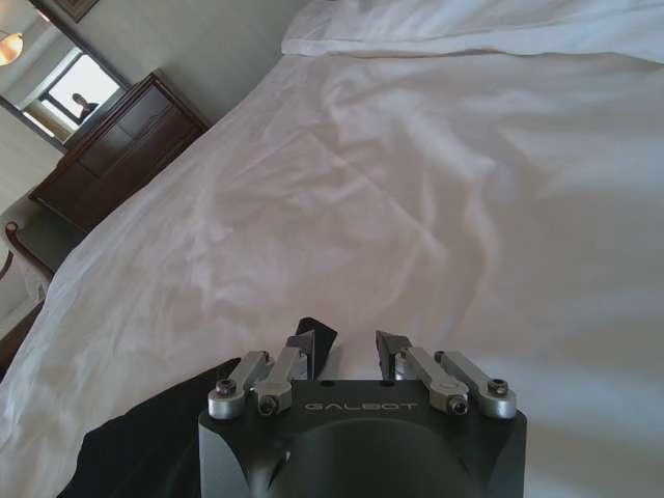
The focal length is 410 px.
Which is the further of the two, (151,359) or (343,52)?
(343,52)

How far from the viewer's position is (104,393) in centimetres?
50.7

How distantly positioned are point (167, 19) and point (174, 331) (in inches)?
117.45

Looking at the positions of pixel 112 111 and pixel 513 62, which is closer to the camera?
pixel 513 62

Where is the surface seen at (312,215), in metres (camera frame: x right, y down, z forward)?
(-0.016, -0.043, 0.479)

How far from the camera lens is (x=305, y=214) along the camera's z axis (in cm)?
48.9

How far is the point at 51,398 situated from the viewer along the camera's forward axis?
61.0 cm

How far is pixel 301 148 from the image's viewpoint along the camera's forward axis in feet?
2.034

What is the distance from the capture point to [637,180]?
24.4 cm

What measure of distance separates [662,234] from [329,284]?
0.244 meters

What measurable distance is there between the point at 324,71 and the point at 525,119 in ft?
1.717

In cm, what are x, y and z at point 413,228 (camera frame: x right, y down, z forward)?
(7.4, -2.0, 34.8)

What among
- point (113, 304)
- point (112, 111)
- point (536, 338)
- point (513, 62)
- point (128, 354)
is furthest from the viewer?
point (112, 111)

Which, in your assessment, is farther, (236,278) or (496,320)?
(236,278)

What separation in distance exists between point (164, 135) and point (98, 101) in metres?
0.645

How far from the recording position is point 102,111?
287.3 centimetres

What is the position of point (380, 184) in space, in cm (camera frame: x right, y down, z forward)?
(5.6, -7.1, 42.6)

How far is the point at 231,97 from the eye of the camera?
10.182ft

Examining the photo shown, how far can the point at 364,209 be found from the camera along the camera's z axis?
419 millimetres

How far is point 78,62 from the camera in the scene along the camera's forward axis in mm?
2712

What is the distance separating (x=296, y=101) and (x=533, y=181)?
559 millimetres

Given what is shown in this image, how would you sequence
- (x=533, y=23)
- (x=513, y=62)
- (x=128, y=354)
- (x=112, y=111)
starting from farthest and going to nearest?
(x=112, y=111) → (x=128, y=354) → (x=513, y=62) → (x=533, y=23)

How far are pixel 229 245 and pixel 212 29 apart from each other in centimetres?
289.0
